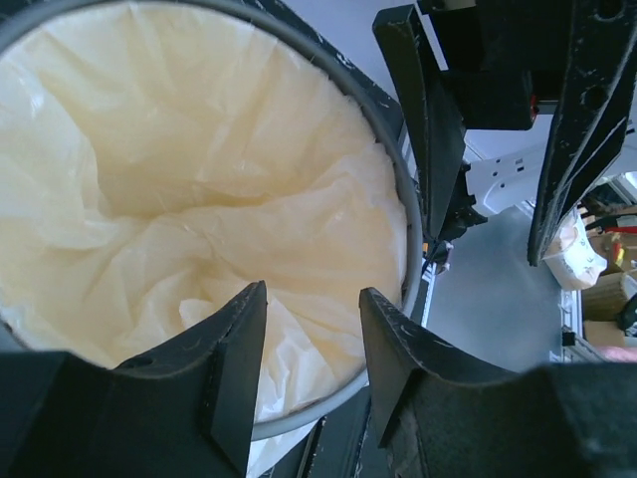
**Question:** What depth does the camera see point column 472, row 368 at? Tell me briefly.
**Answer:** Looks like 7.1 cm.

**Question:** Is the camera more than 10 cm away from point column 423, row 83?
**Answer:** yes

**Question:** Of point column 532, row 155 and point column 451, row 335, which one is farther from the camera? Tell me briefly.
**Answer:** Farther: point column 451, row 335

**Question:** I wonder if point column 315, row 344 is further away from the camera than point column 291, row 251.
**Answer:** no

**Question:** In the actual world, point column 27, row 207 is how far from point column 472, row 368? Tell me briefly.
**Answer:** About 20.2 cm.

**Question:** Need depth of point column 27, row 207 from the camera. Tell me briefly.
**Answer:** The depth is 18.0 cm.

